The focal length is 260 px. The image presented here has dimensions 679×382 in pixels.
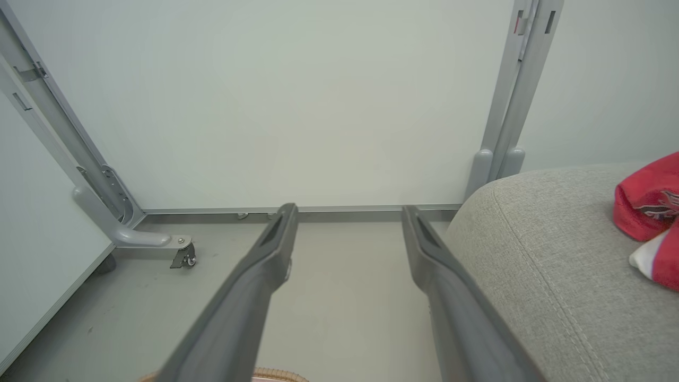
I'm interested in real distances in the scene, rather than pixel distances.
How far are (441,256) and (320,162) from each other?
1.860ft

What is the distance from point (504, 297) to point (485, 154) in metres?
0.412

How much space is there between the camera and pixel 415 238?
89 mm

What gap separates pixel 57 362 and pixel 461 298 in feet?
2.747

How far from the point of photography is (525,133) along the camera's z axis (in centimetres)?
55.5

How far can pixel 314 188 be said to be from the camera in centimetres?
68.2

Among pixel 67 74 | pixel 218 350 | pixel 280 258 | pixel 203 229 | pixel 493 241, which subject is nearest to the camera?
pixel 218 350

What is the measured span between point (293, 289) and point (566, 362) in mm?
516

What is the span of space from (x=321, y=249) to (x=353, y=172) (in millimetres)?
225

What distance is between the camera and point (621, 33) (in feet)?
1.399

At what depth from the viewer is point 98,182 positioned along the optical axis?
2.216 feet

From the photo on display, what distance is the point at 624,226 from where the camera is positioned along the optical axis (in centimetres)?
21.8

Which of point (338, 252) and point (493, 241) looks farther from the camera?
point (338, 252)

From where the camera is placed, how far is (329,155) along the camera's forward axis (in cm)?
62.0

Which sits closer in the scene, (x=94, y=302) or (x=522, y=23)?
(x=522, y=23)

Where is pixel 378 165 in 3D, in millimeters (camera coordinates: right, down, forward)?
(94, -60, 627)

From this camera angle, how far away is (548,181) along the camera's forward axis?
30.5 cm

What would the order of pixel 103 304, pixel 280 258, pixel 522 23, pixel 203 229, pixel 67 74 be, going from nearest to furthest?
pixel 280 258, pixel 522 23, pixel 67 74, pixel 103 304, pixel 203 229

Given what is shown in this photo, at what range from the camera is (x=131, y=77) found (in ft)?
1.761

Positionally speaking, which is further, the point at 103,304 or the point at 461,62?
the point at 103,304

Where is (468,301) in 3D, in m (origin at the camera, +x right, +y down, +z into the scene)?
(0.033, 0.028, 0.065)

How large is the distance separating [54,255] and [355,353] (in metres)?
0.662

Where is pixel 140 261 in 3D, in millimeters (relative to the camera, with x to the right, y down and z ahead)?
(-559, 202, 714)
